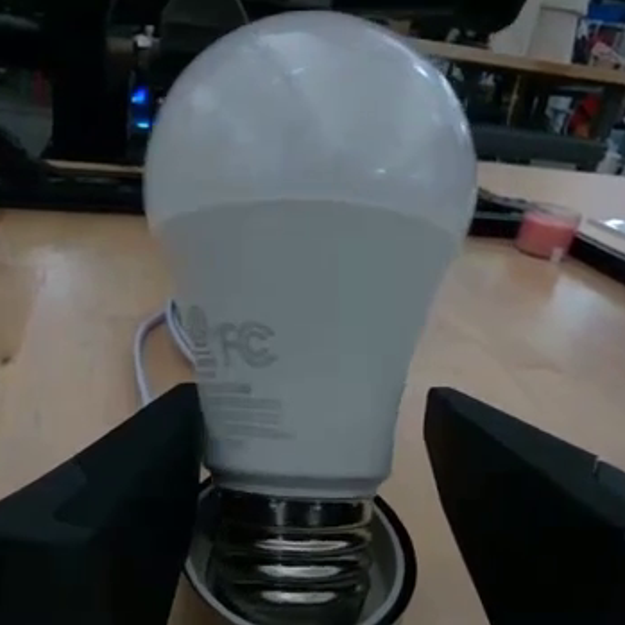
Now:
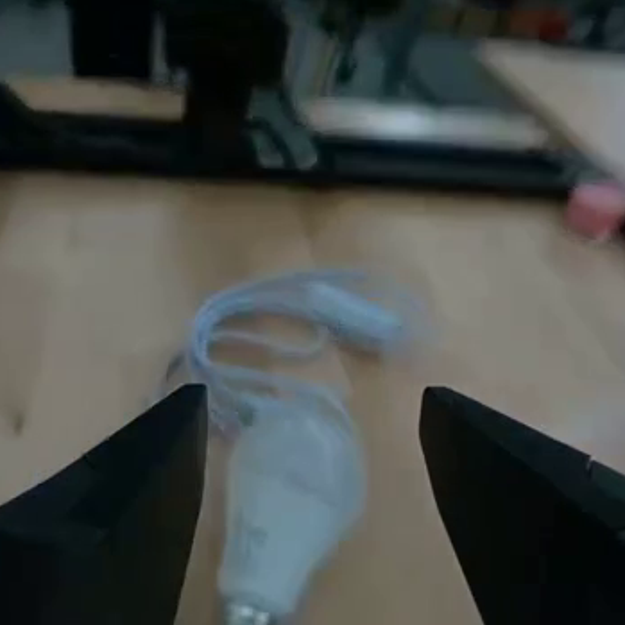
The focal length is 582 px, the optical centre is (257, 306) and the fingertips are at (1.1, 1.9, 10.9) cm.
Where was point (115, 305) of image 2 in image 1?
[99, 288]
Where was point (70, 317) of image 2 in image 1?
[55, 294]
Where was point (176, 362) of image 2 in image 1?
[157, 323]
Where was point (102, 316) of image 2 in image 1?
[87, 294]
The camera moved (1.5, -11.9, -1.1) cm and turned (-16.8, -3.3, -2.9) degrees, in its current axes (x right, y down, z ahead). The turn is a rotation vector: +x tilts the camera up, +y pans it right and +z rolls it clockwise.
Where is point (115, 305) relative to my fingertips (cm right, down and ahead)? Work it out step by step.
In image 1: (99, 288)
Lens distortion: small
Corrected for the turn = (99, 288) rotated by (16.8, 3.3, 2.9) degrees = (133, 104)
Shift in y = 104 - 305 = -201 px
Pixels from centre = 104 - 306 = -202 px
Depth = (focal length · move down - pixels from centre · move ahead) / shift = (582 · (-11.9) - (-202) · (-1.1)) / (-201) = (-6925.8 - 222.2) / (-201) = -7148 / (-201) = 35.6 cm
Right of the camera = (x - centre x) · depth / focal length = (115 - 257) · 35.6 / 582 = -8.7 cm
Down from the camera = (y - centre y) · depth / focal length = (305 - 306) · 35.6 / 582 = -0.1 cm
Offset = (right, down, depth) - fingertips = (-8.7, -0.1, 35.6) - (1.1, 1.9, 10.9) = (-9.8, -2.0, 24.7) cm
Between the fingers? no
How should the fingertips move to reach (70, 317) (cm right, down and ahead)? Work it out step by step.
In image 1: (55, 294)
Lens distortion: small
Corrected for the turn = (55, 294) rotated by (16.8, 3.3, 2.9) degrees = (88, 109)
Shift in y = 109 - 317 = -208 px
Pixels from centre = 109 - 306 = -197 px
Depth = (focal length · move down - pixels from centre · move ahead) / shift = (582 · (-11.9) - (-197) · (-1.1)) / (-208) = (-6925.8 - 216.7) / (-208) = -7142.5 / (-208) = 34.3 cm
Right of the camera = (x - centre x) · depth / focal length = (70 - 257) · 34.3 / 582 = -11.0 cm
Down from the camera = (y - centre y) · depth / focal length = (317 - 306) · 34.3 / 582 = 0.6 cm
Offset = (right, down, depth) - fingertips = (-11.0, 0.6, 34.3) - (1.1, 1.9, 10.9) = (-12.1, -1.3, 23.4) cm
Between the fingers? no
